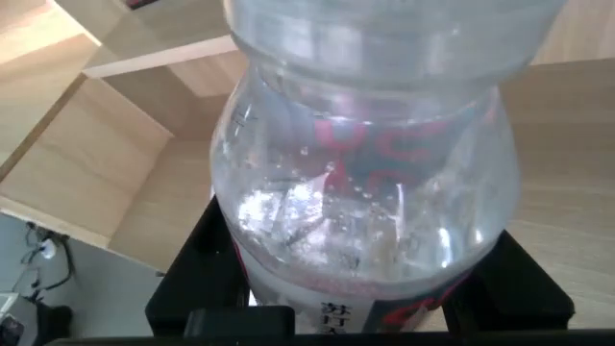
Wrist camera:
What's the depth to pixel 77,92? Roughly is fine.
~66 centimetres
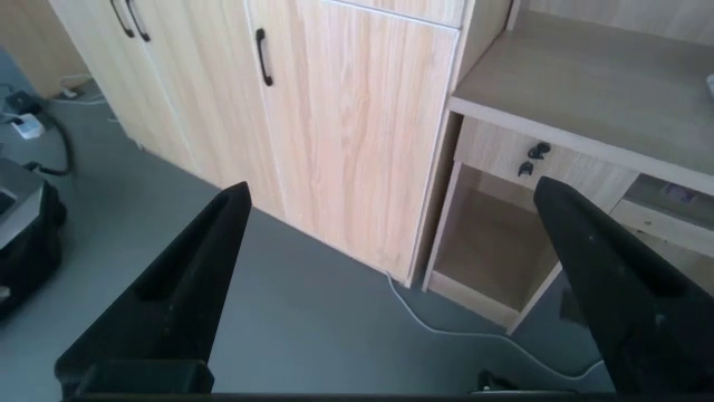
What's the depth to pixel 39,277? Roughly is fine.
~109 centimetres
